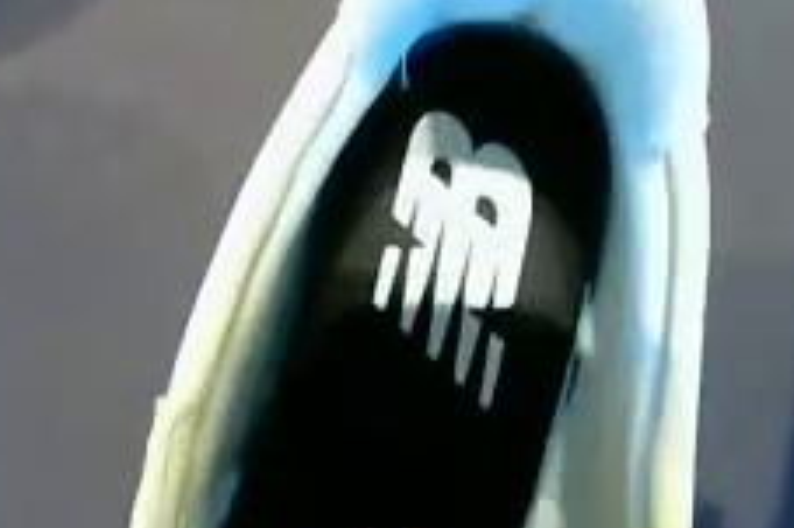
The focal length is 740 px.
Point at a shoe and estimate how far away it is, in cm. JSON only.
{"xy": [438, 344], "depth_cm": 13.0}
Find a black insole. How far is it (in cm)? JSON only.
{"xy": [449, 267], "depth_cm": 13.1}
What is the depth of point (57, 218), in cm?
18.9
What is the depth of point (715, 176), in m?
0.20
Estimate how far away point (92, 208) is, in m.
0.19
